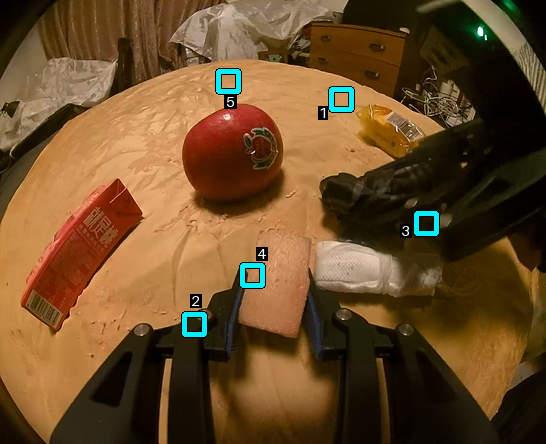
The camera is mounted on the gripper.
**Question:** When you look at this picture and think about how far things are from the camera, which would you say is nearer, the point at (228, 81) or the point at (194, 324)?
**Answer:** The point at (194, 324)

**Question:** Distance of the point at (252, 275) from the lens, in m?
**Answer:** 0.095 m

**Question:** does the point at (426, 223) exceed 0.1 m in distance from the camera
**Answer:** No

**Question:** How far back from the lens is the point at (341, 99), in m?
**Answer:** 0.345 m

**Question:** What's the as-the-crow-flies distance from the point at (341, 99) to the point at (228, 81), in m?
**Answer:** 0.307 m

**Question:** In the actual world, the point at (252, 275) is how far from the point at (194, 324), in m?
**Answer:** 0.036 m

